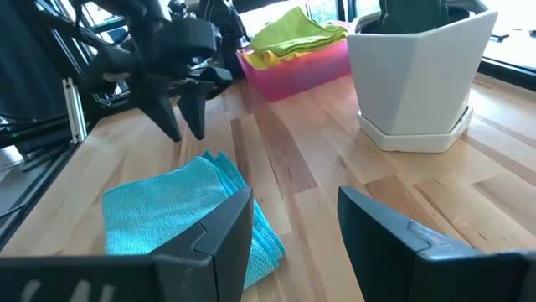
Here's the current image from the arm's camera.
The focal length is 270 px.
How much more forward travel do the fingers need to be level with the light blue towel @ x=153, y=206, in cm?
18.8 centimeters

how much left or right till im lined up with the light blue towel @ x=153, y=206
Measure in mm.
155 millimeters left

